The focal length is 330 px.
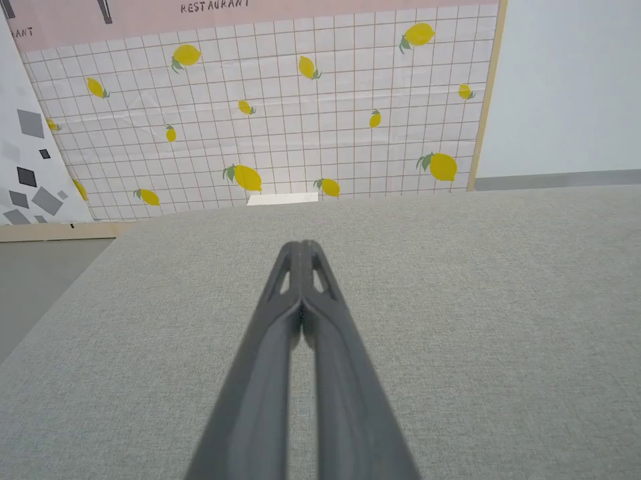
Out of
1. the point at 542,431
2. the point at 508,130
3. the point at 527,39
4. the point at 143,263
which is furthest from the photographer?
the point at 508,130

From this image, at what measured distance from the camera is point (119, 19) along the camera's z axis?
29.18 inches

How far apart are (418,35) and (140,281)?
2.747 feet

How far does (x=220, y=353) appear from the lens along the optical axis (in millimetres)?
273

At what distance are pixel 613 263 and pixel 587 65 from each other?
1.016m

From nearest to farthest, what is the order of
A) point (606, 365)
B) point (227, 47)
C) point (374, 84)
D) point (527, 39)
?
point (606, 365)
point (227, 47)
point (374, 84)
point (527, 39)

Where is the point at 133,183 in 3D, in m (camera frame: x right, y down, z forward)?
(-0.603, -0.183, 0.996)

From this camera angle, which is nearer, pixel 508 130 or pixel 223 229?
pixel 223 229

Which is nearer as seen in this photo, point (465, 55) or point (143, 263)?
point (143, 263)

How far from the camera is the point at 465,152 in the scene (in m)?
0.974

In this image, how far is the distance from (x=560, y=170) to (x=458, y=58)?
2.153 ft

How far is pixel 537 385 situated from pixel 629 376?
2.67 inches

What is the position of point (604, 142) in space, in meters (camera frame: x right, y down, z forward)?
(0.960, -0.332, 1.153)

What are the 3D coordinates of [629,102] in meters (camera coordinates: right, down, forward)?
(0.991, -0.443, 1.081)

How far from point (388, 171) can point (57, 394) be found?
0.924 m

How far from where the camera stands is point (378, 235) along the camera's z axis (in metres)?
0.402

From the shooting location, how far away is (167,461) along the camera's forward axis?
210 mm

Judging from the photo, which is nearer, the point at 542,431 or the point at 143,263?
the point at 542,431

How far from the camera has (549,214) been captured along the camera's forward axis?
432 millimetres

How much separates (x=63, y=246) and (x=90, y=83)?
2.029 feet

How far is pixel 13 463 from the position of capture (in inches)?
8.21

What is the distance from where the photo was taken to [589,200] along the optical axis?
465 mm

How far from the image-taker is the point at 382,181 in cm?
101.7
